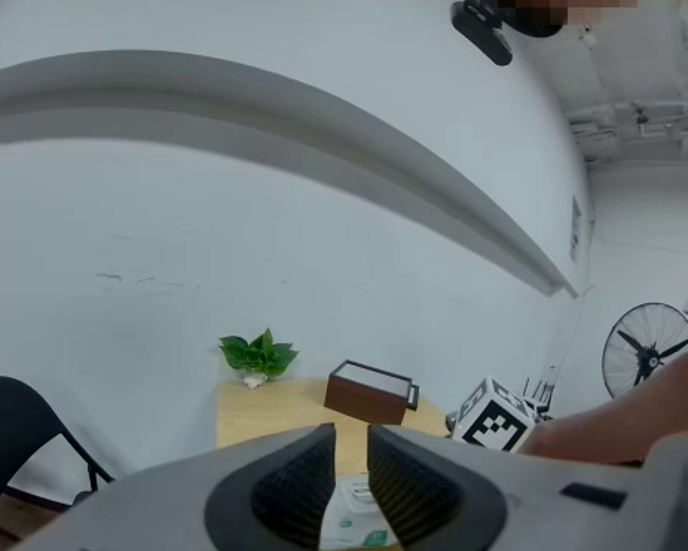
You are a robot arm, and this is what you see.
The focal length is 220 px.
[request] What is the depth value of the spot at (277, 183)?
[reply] 60.4 cm
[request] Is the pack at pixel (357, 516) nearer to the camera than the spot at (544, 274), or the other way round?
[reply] The pack at pixel (357, 516)
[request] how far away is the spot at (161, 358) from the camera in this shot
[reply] 48.5 cm
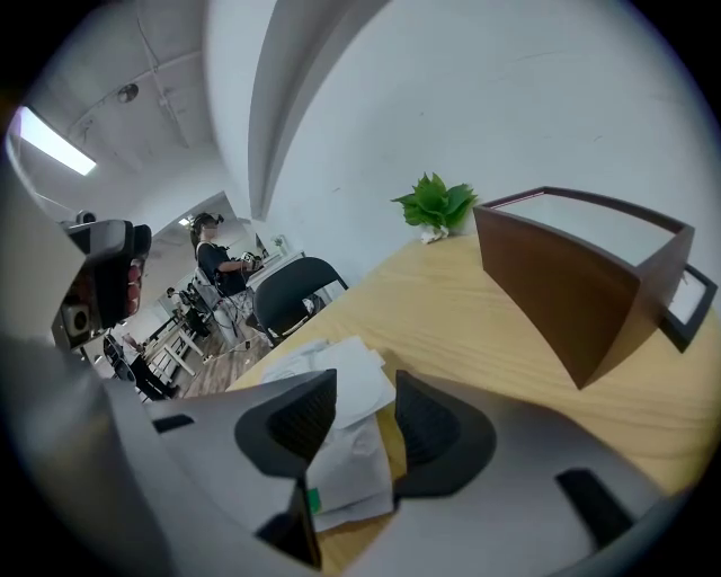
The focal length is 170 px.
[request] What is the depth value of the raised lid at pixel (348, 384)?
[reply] 13.1 cm
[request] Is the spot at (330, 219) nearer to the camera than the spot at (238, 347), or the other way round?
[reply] The spot at (330, 219)
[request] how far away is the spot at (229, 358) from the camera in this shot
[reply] 202.5 cm
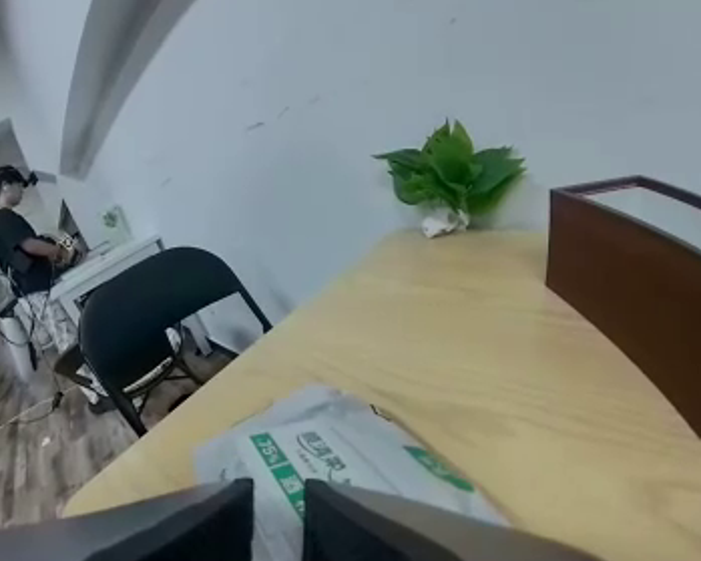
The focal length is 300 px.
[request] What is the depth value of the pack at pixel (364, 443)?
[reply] 14.9 cm
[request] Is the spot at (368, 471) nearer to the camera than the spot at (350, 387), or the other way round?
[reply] The spot at (368, 471)
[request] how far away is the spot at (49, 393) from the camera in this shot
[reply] 158.1 cm
